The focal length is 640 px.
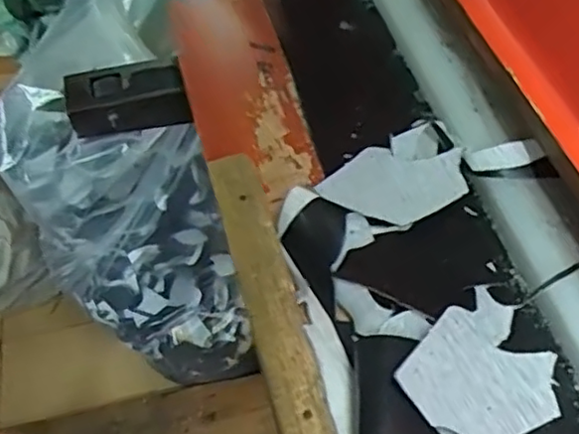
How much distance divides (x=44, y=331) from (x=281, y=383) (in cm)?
131.5

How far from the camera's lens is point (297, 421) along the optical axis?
1.398ft

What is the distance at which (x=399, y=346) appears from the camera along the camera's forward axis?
45.9cm

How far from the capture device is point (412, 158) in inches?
24.40

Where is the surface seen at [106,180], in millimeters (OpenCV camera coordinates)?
(-253, -51, 907)

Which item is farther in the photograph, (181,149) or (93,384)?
(93,384)

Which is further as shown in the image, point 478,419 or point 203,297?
point 203,297

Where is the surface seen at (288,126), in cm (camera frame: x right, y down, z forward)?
(-0.1, -8.9, 63.5)

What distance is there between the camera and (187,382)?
1395 mm

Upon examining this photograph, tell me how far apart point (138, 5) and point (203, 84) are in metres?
0.145

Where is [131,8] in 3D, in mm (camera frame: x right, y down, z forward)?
(-228, -302, 948)

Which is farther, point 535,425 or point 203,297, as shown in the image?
point 203,297

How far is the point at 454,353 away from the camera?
1.560 feet

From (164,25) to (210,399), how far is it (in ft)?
2.784

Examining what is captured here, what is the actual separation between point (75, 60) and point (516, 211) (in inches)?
26.53

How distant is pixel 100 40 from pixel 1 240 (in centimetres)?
65.8

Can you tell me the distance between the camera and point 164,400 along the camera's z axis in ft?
4.536

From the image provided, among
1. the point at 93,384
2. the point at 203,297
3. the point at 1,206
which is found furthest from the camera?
the point at 93,384

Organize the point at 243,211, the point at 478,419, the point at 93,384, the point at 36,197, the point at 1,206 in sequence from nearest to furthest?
the point at 478,419
the point at 243,211
the point at 36,197
the point at 1,206
the point at 93,384

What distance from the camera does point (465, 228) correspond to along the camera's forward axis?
58.0 cm

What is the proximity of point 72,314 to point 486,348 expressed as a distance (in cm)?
128.7

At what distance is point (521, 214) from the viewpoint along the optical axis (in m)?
0.560

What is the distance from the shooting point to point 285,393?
1.438ft
